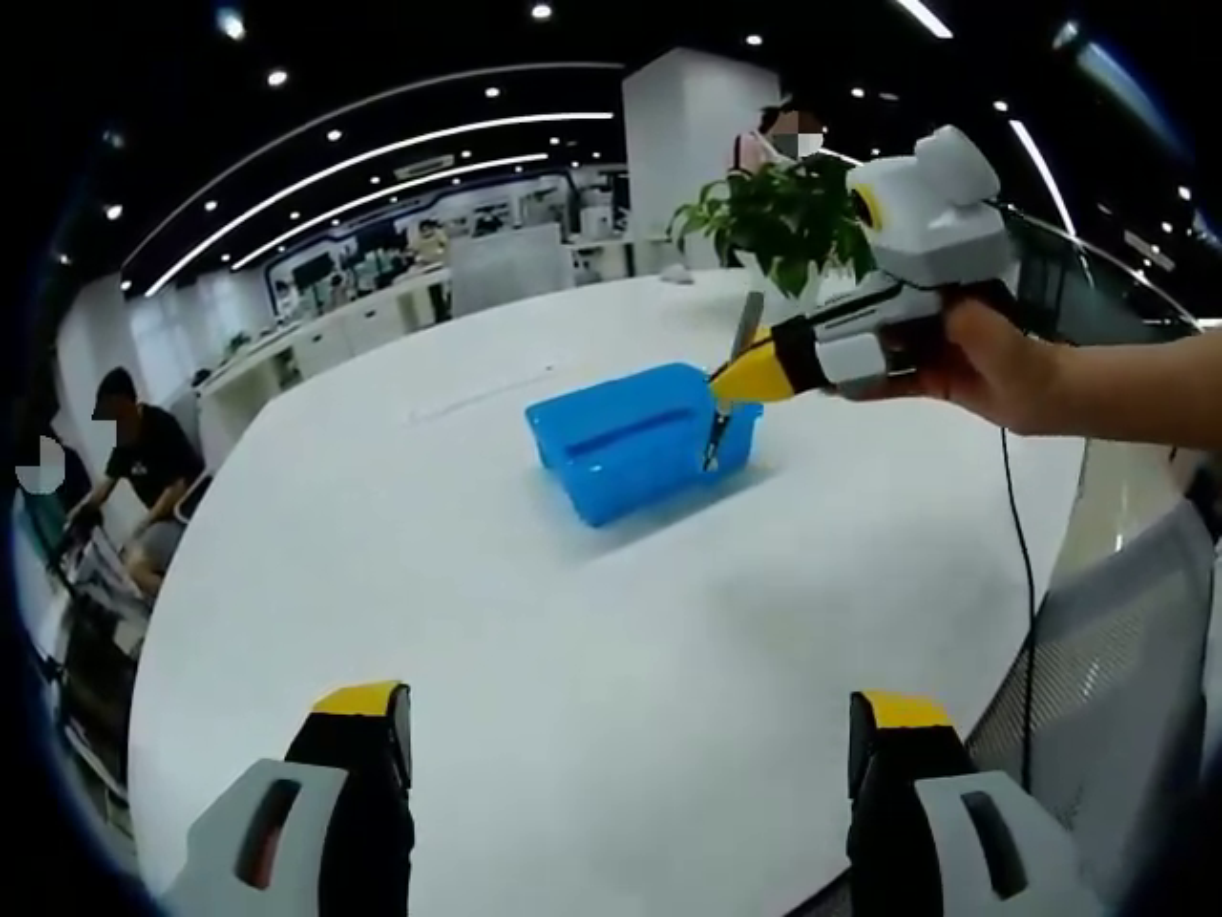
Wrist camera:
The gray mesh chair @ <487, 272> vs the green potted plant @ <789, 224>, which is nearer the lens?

green potted plant

